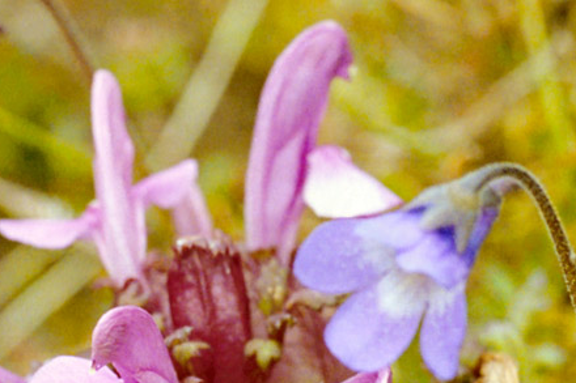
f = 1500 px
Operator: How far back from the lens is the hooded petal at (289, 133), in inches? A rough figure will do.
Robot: 3 inches
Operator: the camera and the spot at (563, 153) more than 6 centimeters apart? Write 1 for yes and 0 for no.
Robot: 1
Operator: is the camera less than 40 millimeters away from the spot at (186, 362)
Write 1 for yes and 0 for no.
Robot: 0
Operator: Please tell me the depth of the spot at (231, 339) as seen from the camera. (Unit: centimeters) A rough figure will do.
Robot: 8 centimeters
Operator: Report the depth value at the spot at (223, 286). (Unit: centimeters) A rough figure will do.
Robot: 8 centimeters
